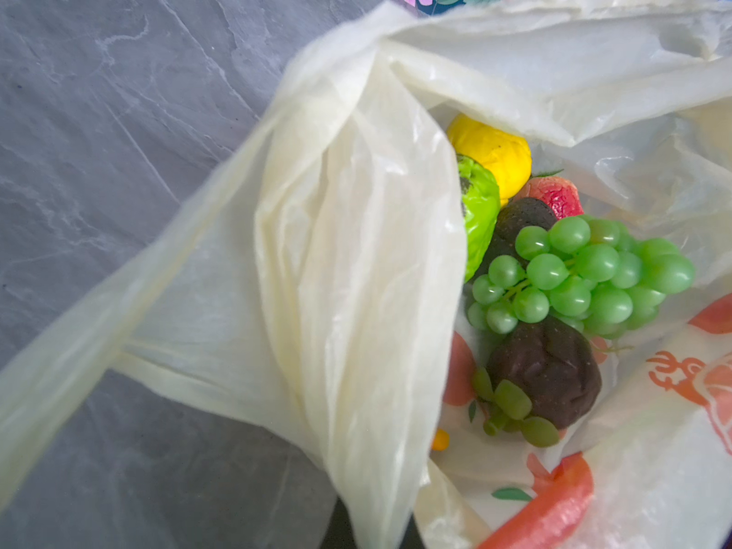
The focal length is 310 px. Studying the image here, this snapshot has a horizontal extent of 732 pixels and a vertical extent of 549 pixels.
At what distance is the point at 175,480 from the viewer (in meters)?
0.121

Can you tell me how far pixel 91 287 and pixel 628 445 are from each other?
207 millimetres

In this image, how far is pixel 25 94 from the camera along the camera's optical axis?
159 millimetres

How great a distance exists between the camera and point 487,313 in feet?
0.617

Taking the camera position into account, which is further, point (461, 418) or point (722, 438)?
point (461, 418)

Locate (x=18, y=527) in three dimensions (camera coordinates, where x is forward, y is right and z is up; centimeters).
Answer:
(10.2, -11.2, -7.7)

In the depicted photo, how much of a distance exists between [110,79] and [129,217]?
0.087 m

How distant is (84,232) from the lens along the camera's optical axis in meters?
0.144

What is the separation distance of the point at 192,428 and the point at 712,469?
179 millimetres

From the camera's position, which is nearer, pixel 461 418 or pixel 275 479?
pixel 275 479

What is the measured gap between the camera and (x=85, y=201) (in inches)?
5.86

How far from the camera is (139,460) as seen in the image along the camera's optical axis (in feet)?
0.393

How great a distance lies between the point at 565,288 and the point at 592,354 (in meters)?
0.047

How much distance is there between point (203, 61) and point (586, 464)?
0.282 m

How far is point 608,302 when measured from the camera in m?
0.158

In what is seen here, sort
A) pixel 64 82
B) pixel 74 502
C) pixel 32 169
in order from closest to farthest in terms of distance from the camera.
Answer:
1. pixel 74 502
2. pixel 32 169
3. pixel 64 82

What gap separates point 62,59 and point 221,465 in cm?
21.6

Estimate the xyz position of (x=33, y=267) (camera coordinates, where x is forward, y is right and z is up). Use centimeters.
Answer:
(13.2, -13.7, 0.3)

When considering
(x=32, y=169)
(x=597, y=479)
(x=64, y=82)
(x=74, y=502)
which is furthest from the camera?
(x=64, y=82)

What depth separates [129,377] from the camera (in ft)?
0.422

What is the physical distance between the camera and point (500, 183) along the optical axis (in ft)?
0.541

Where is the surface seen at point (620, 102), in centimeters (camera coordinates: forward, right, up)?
(12.3, 10.5, 6.6)
